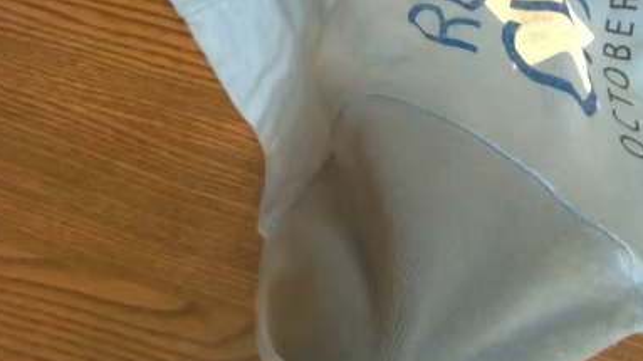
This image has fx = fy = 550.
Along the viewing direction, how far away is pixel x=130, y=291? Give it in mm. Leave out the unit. 329
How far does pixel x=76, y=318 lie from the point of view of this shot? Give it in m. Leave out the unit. 0.331
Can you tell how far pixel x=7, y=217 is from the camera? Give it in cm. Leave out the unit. 33.7
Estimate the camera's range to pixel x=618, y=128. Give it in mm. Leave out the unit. 278
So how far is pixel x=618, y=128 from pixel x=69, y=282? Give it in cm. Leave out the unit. 32.3
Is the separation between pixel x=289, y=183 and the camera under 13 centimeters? No
